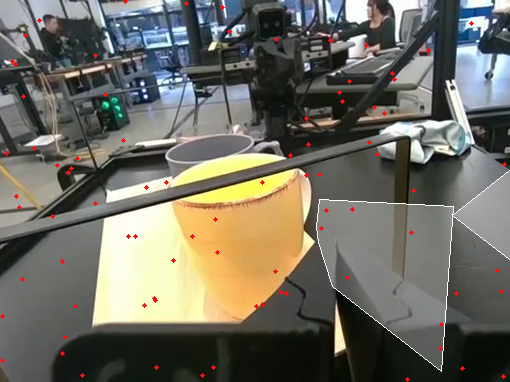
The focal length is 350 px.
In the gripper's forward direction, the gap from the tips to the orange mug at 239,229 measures 8.9 centimetres.
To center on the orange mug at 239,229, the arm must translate left.
